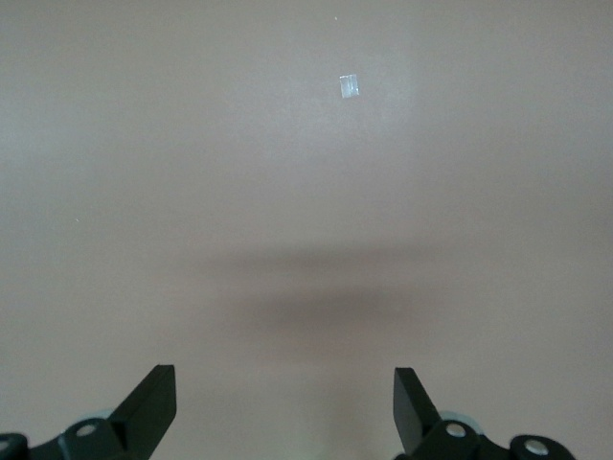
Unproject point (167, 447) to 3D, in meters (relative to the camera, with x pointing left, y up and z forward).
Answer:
(0.264, -0.394, 0.682)

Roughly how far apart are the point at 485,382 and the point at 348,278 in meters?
0.296

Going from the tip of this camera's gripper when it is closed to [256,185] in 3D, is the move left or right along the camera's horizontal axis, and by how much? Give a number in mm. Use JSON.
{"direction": "left", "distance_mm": 72}

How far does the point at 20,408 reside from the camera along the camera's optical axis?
68.0 cm

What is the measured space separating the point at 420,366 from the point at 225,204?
41.7cm

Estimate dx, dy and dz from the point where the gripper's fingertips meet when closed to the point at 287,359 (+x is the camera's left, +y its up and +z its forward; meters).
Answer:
(0.027, -0.152, 0.468)

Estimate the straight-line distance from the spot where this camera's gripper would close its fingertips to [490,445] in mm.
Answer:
86

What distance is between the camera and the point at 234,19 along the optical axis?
1.722 ft

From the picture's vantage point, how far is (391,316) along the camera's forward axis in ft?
1.987

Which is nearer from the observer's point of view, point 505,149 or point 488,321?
point 505,149

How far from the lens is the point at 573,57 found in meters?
0.513

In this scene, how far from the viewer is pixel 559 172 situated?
546 mm

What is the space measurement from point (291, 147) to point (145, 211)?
0.256 meters

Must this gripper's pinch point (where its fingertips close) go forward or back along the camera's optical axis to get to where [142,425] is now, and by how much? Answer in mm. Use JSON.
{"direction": "back", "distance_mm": 44}

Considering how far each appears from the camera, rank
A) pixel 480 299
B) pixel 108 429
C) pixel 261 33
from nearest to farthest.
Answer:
pixel 108 429
pixel 261 33
pixel 480 299

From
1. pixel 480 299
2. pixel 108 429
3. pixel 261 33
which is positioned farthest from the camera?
pixel 480 299

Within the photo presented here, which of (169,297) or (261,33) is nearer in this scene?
(261,33)

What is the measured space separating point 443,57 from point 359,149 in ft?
0.565

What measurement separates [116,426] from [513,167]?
0.588m

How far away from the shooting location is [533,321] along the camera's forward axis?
595 mm

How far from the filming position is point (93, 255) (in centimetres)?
61.1

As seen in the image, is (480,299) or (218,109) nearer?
(218,109)

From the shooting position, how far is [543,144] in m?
0.539

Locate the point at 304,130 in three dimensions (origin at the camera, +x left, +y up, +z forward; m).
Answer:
(0.008, 0.154, 0.552)

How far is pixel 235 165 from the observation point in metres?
0.568

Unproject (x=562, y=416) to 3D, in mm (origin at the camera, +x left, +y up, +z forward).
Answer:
(-431, -310, 627)

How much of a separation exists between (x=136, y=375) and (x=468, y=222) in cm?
61.7
